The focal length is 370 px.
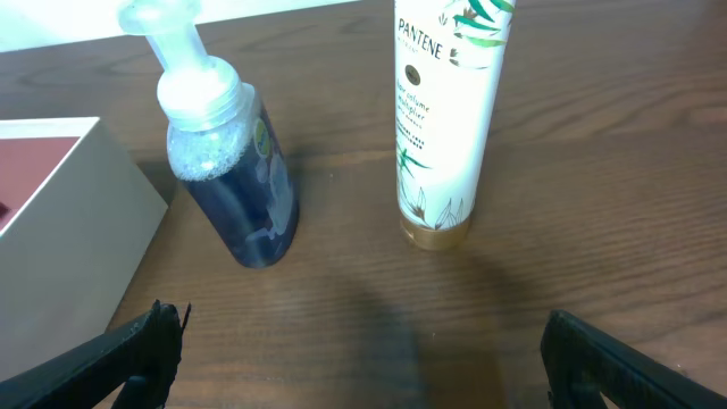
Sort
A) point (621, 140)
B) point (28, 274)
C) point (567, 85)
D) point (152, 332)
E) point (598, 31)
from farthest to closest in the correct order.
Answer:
point (598, 31)
point (567, 85)
point (621, 140)
point (28, 274)
point (152, 332)

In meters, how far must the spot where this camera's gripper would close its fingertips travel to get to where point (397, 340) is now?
0.129

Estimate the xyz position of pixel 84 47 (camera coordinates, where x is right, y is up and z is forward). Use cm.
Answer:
(-41.0, 23.2, 54.3)

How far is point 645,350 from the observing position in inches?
7.68

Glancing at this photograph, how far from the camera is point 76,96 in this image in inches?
17.69

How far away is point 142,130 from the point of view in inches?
15.09

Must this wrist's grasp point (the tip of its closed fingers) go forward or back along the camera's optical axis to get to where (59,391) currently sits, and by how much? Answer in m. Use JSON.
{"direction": "back", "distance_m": 0.036}

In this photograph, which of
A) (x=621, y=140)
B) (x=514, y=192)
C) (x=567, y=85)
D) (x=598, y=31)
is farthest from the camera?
(x=598, y=31)

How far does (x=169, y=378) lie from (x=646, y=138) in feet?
1.176

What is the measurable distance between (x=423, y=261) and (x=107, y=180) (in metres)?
0.219

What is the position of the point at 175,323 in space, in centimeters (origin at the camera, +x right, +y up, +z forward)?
(-4.8, -3.1, 9.5)

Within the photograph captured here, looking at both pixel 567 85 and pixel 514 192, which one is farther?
pixel 567 85

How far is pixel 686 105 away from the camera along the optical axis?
1.033 ft

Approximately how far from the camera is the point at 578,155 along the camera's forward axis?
291 millimetres

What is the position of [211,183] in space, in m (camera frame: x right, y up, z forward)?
(-0.078, 0.010, 0.193)

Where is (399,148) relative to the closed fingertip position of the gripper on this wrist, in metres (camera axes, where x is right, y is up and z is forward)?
(0.022, 0.065, 0.107)

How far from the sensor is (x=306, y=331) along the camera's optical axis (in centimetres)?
22.4

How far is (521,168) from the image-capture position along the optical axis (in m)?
0.289

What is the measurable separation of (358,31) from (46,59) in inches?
17.94

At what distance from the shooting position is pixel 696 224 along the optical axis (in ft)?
0.787

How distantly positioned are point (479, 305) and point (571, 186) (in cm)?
12.3

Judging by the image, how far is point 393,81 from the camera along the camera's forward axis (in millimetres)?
389

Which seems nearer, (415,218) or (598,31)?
(415,218)

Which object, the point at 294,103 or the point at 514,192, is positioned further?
the point at 294,103

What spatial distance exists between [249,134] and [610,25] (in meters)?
0.437

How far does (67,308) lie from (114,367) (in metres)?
0.193

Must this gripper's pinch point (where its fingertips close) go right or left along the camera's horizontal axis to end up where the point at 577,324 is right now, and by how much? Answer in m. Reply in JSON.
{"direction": "right", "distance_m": 0.050}
